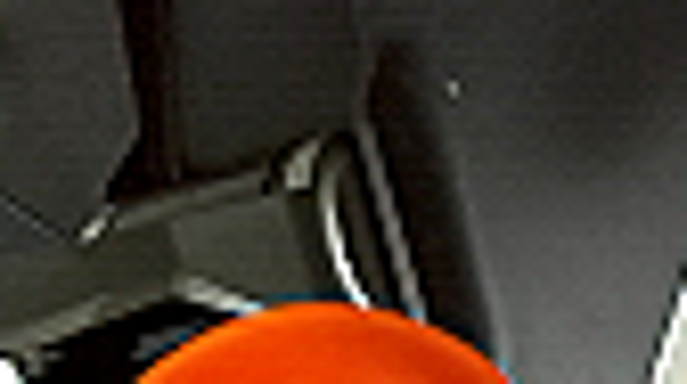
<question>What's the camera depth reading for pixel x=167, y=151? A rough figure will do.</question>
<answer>It's roughly 57 centimeters from the lens.</answer>
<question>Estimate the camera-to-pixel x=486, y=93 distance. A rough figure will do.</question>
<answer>About 43 centimeters from the camera.</answer>
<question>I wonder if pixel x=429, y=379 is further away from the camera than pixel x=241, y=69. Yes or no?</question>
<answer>no</answer>
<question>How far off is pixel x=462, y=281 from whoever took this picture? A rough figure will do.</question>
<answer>Pixel x=462, y=281 sits about 42 centimeters away.</answer>
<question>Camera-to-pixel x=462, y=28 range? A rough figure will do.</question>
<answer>Its depth is about 43 centimeters.</answer>
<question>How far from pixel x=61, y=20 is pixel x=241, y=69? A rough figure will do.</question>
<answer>Roughly 16 centimeters.</answer>
